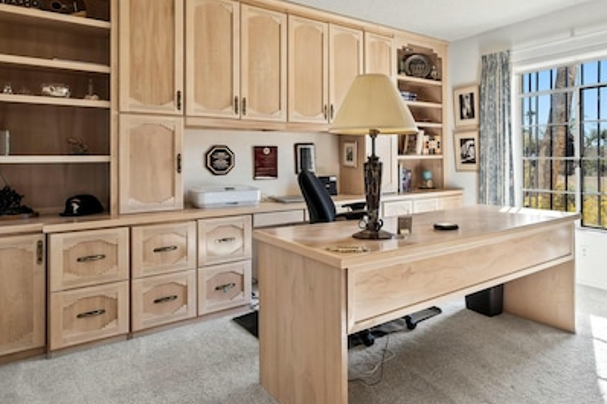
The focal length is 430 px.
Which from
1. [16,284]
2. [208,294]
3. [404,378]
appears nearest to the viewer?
[404,378]

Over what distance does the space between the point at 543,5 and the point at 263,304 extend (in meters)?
3.50

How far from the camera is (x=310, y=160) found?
4333 mm

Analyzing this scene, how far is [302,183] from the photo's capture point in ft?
9.26

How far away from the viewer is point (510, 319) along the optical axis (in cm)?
292

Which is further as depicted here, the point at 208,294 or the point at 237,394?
the point at 208,294

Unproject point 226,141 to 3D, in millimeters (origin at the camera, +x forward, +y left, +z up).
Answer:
(3978, 668, 561)

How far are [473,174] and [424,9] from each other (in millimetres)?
1870

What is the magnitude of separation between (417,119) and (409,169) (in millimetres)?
623

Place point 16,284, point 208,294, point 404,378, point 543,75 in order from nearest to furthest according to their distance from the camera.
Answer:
point 404,378, point 16,284, point 208,294, point 543,75

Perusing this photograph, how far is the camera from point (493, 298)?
9.75 feet

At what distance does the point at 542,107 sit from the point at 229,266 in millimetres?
3338

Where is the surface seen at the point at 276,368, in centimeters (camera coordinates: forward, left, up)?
(213, 11, -79)

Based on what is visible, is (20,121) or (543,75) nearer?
(20,121)

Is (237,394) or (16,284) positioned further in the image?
(16,284)

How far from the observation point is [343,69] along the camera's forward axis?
4122mm

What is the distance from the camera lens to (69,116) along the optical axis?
11.1 feet

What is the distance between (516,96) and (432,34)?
1158 millimetres

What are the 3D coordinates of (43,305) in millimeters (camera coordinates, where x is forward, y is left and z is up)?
(2838, 1516, -607)

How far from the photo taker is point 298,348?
1933 mm

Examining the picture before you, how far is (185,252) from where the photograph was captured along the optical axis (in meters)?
3.20

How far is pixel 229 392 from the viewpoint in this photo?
2287mm

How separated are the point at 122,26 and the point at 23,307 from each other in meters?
1.88
